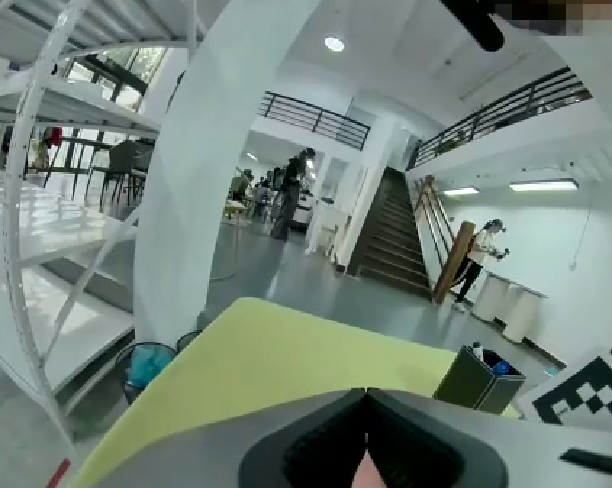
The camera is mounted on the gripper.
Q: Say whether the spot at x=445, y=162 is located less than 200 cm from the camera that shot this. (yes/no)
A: no
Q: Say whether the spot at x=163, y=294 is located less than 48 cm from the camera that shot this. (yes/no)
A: no
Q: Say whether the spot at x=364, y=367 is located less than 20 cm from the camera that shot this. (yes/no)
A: no
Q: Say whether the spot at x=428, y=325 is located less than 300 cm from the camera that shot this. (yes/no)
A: yes
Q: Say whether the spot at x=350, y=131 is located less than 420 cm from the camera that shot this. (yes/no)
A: no
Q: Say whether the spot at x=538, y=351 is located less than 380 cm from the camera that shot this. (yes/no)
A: yes
